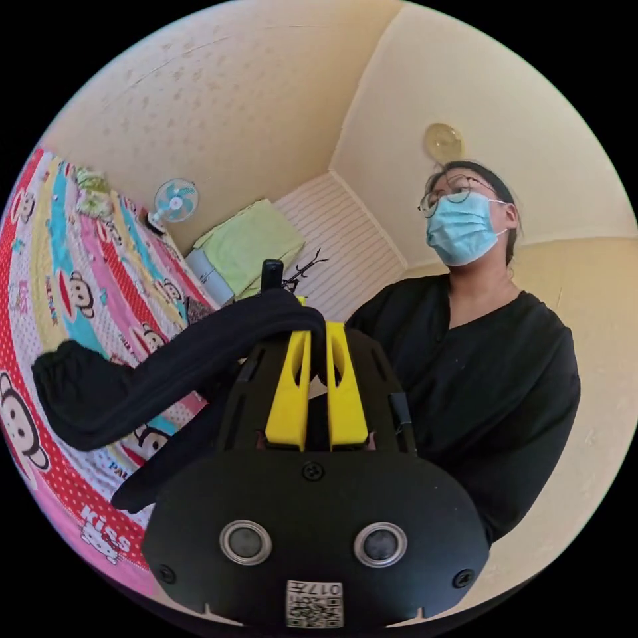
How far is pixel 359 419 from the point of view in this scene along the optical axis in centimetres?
6.7

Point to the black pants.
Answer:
(153, 379)

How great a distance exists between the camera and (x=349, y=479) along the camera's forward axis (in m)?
0.044

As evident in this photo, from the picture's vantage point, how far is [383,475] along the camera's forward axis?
0.146 feet

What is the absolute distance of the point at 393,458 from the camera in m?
0.048

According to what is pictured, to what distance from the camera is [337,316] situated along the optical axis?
2.186 metres

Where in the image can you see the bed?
(59,265)

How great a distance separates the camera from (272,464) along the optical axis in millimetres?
48

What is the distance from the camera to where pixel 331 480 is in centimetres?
4.4
